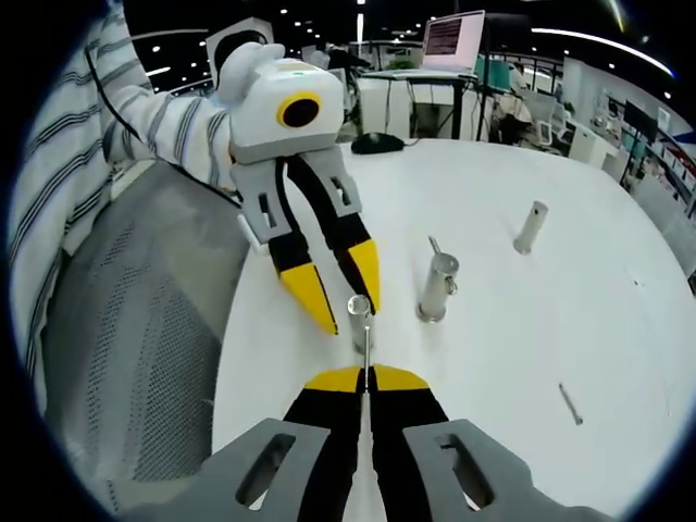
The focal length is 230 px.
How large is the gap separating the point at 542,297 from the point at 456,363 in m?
0.13

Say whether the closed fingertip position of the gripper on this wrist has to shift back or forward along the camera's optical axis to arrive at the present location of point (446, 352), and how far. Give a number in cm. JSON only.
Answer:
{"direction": "forward", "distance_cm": 3.9}

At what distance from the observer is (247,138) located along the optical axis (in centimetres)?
11.0

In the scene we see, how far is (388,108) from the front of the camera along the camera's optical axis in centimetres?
154.4

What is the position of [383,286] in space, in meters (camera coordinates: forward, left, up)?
(0.213, -0.021, -0.020)

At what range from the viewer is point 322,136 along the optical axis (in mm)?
139

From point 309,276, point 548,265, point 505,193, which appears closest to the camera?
point 309,276

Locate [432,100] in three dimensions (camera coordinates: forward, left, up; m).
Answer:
(1.478, -0.591, 1.357)

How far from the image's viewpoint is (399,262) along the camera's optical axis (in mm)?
231

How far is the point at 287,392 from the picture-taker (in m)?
0.15

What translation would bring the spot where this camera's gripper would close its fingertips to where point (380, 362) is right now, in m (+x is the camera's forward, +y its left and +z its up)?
(0.040, -0.011, -0.014)

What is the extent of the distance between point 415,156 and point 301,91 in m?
0.36

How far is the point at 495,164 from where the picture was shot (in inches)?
15.13

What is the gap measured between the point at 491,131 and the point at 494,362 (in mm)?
2229

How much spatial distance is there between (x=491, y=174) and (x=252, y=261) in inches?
16.42

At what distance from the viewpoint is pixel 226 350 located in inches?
6.93

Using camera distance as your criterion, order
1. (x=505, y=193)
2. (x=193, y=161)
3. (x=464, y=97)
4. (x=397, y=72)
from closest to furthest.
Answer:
(x=193, y=161), (x=505, y=193), (x=397, y=72), (x=464, y=97)

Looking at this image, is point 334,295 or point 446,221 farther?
point 446,221

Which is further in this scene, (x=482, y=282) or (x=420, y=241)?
(x=420, y=241)

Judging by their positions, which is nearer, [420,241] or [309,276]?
[309,276]

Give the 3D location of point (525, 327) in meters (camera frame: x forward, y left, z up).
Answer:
(0.167, -0.153, -0.059)

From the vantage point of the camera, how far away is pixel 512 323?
0.565 ft

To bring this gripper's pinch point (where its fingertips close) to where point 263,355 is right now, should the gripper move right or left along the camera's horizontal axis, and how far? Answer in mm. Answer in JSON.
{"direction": "left", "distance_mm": 87}

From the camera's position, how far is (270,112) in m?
0.10

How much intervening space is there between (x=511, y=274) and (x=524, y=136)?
222.6 centimetres

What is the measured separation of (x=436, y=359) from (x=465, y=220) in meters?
0.18

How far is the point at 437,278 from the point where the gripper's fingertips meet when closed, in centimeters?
7.3
